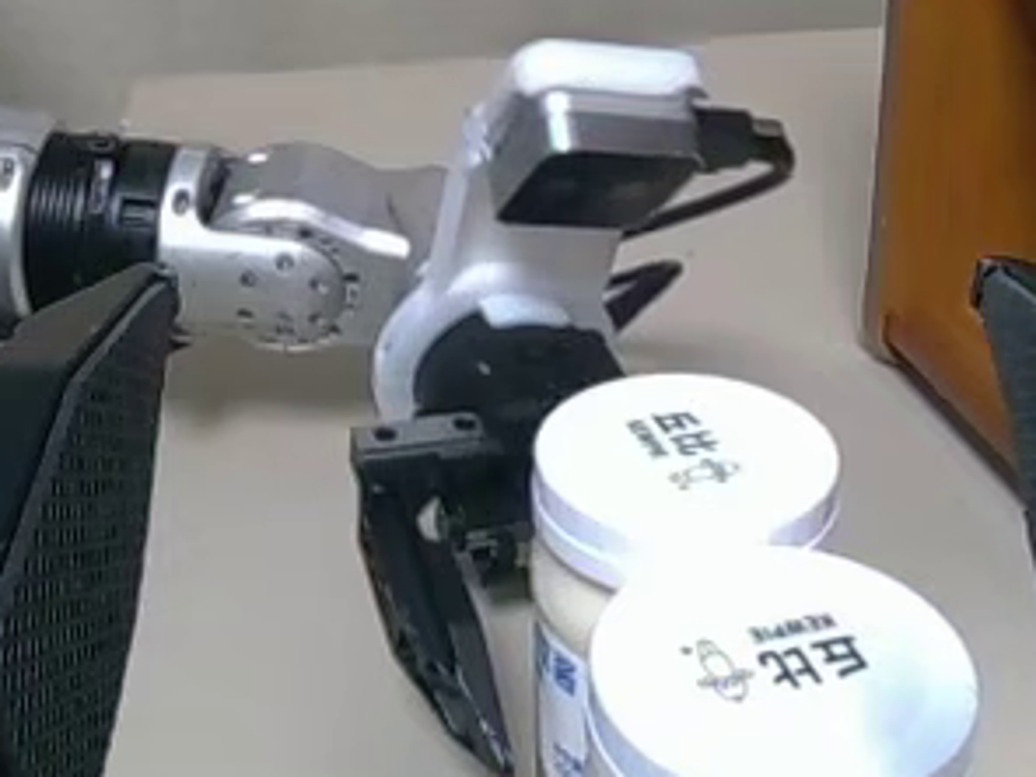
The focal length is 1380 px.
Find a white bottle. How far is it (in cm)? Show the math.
Pixel: (778, 694)
Edge pixels: (591, 729), (972, 739)
Size in the image = √((972 − 591)² + (739 − 729)²) = 381 px
Real size ≈ 5.0 cm
Distance = focal length × real size / size in the image = 1380 × 5.0 / 381 = 18.1 cm
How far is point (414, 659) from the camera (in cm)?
29.0
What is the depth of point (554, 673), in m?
0.252
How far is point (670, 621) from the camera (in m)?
0.204
